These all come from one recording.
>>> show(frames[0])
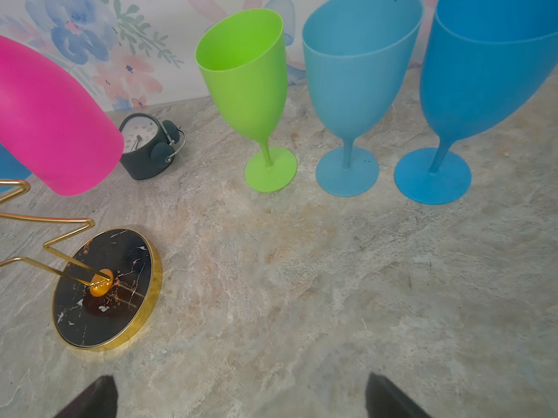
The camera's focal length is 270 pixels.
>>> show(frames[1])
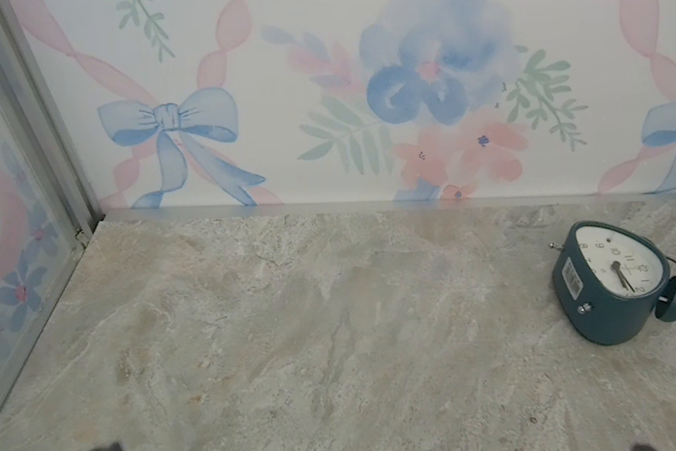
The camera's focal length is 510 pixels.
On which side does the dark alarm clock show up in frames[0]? Left.
